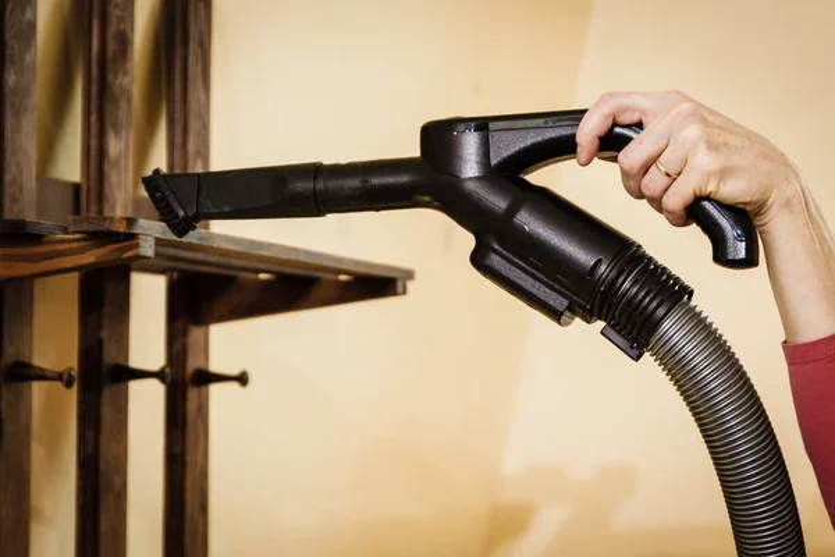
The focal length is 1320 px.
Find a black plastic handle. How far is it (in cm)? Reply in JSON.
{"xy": [561, 144], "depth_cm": 89.9}
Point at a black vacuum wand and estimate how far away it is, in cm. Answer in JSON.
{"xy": [482, 206], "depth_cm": 91.6}
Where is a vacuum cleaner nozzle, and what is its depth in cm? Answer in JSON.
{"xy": [171, 204], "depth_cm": 98.0}
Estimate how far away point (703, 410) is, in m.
0.878
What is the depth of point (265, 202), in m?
0.963
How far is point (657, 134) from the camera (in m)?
0.874
